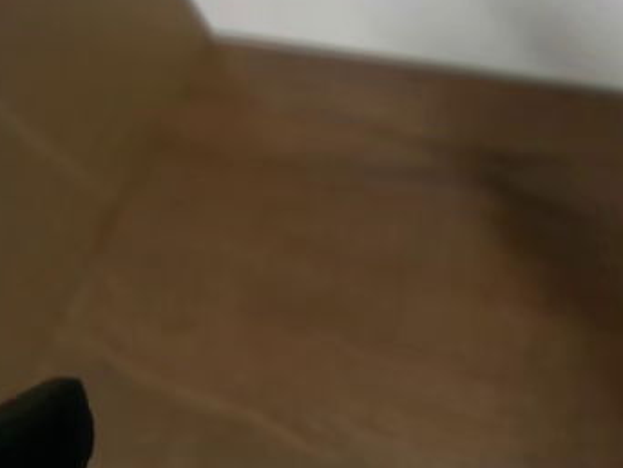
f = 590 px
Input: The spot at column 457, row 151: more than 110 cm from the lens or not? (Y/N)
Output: N
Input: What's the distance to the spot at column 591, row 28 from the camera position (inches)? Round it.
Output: Its depth is about 17 in.
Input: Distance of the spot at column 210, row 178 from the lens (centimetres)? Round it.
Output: 58 cm or so.
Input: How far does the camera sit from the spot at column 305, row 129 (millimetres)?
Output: Looks like 572 mm.
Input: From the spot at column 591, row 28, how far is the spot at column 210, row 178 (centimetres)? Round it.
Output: It comes to 37 cm.
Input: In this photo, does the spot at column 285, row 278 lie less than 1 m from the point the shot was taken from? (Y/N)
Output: Y
